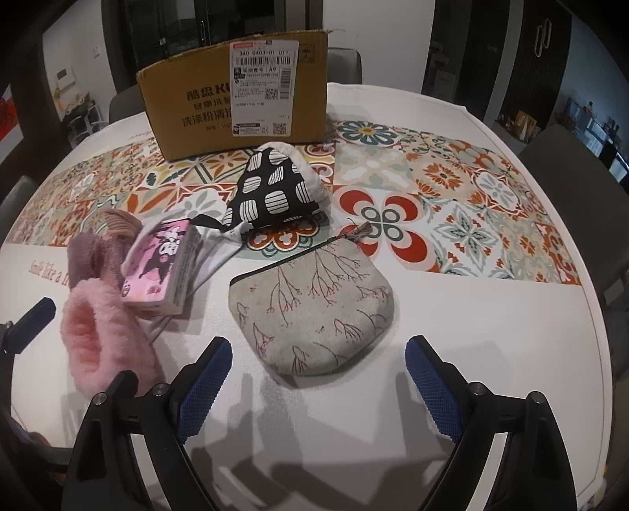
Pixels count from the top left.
Depth ordering question: the white round table at 491,353 in front of point 207,261 relative to the camera? Write 1 for yes and 0 for no. 1
Now determine: point 306,69 or the patterned tile-print runner at 451,184, which is farther from the camera? the patterned tile-print runner at 451,184
Quick sanity check: point 407,319 more than 6 centimeters out from the camera? Write 1 for yes and 0 for no. 1
Camera-to-point 253,398 range? In cm, please. roughly 12.6 centimeters
Is point 253,399 or is point 320,163 the farther one from the camera? point 320,163
What's the range from the camera to point 112,297? In cm, please. roughly 10.7 centimeters
